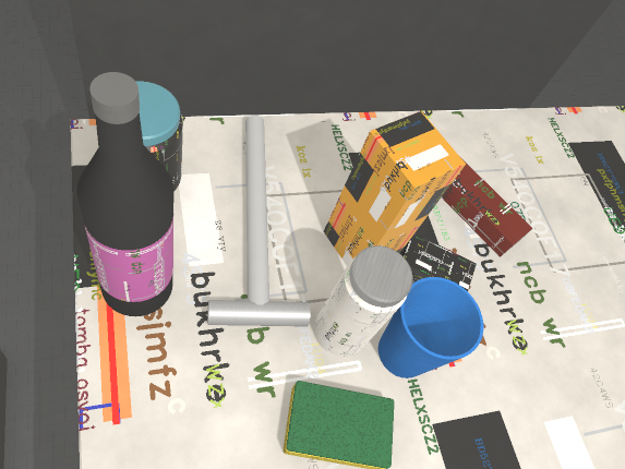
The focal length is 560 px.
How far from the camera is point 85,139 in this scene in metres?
0.694

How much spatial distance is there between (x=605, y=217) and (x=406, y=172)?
0.456 meters

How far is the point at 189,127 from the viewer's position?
2.424 feet

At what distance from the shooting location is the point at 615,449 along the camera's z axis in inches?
25.20

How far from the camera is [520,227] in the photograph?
72.9 cm

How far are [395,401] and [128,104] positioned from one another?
1.389 ft

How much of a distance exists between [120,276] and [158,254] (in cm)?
4.5

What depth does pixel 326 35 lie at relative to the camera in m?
1.133

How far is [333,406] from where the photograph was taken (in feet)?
1.866

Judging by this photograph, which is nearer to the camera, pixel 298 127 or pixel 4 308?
pixel 298 127

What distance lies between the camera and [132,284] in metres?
0.527

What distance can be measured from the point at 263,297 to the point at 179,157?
0.187 m

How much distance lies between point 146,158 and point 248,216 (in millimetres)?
253

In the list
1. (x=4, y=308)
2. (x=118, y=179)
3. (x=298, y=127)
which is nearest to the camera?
(x=118, y=179)

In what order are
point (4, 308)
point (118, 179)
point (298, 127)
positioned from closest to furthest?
point (118, 179) → point (298, 127) → point (4, 308)

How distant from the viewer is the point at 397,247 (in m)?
0.666

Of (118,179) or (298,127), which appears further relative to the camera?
(298,127)

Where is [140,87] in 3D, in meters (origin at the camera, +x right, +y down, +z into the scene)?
(-0.185, -0.157, 0.598)

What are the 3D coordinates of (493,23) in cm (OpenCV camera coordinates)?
(38.9, -45.4, 120.9)

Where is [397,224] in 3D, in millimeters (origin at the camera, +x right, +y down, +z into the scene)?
(88, -11, 583)

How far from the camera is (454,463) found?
59.2 cm

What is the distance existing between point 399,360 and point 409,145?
222mm
